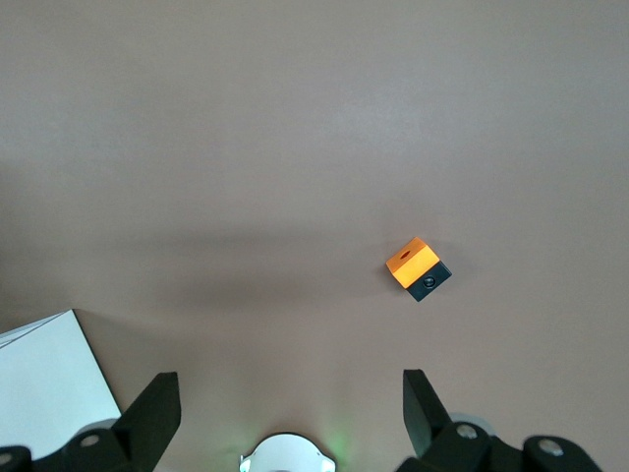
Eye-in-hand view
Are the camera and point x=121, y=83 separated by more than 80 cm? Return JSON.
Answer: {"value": false}
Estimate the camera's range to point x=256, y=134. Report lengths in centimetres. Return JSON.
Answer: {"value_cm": 64.0}
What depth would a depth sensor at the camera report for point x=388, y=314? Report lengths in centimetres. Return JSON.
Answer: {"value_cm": 69.3}
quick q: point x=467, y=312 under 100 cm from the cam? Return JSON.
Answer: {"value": true}
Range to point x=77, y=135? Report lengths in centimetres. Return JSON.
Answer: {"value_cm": 64.9}
